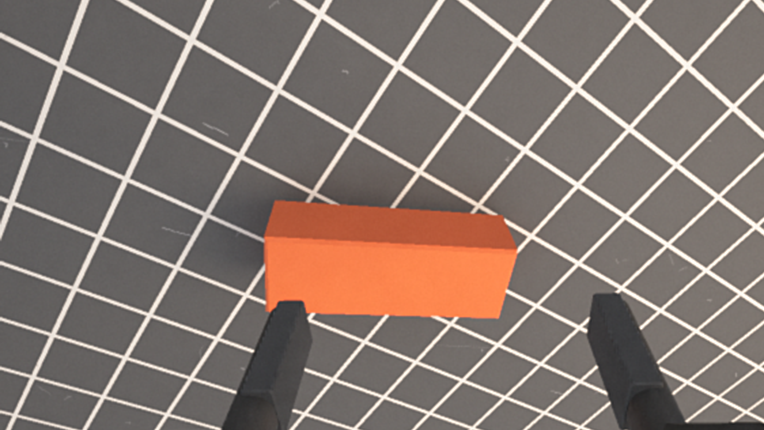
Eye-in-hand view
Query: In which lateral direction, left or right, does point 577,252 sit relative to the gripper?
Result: Right
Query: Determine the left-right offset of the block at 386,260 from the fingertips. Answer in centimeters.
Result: Left by 2.4 centimeters
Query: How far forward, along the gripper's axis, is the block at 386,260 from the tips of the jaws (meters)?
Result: Around 0.050 meters
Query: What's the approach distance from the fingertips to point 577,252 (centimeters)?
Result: Around 9.2 centimeters
